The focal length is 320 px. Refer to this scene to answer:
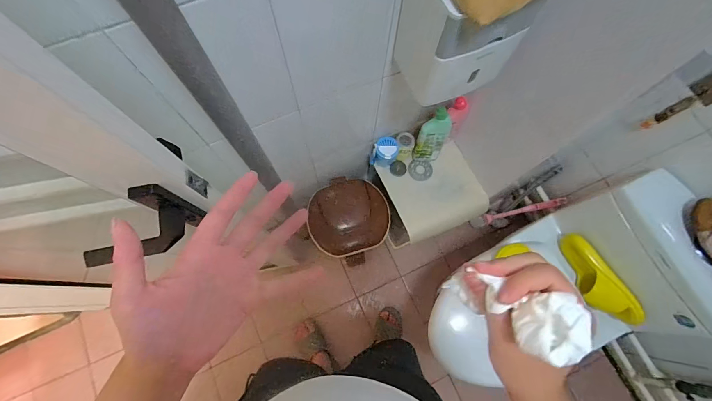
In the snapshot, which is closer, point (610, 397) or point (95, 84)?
point (95, 84)

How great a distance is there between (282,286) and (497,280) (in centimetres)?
111.5

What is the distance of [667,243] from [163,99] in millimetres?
1080

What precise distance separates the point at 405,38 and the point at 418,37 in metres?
0.029

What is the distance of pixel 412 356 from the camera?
704 millimetres

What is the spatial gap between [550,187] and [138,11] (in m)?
1.199

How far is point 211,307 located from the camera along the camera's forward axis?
26.0cm

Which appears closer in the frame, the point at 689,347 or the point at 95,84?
the point at 95,84

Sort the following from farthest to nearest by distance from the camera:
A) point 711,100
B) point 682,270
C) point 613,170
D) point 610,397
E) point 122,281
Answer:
point 610,397
point 613,170
point 682,270
point 711,100
point 122,281

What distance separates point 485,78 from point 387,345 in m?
0.589

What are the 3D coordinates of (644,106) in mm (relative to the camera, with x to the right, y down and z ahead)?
(668, -217, 751)

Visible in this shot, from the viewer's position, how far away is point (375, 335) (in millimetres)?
1252

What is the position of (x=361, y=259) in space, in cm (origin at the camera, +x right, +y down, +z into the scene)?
(2.4, 23.8, 130.3)

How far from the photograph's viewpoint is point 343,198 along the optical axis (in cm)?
110.6

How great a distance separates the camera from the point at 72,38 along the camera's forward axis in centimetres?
36.7

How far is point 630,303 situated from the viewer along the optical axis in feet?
2.745

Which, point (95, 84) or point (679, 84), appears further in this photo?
point (679, 84)

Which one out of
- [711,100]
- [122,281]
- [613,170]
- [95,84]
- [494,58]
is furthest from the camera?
[613,170]

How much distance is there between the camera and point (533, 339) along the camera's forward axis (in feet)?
0.704

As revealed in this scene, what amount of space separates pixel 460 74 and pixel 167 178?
19.01 inches

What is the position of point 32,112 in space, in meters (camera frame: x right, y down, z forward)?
(-0.274, -0.075, 0.275)

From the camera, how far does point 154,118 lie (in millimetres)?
515

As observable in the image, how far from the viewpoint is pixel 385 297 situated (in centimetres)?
128.5
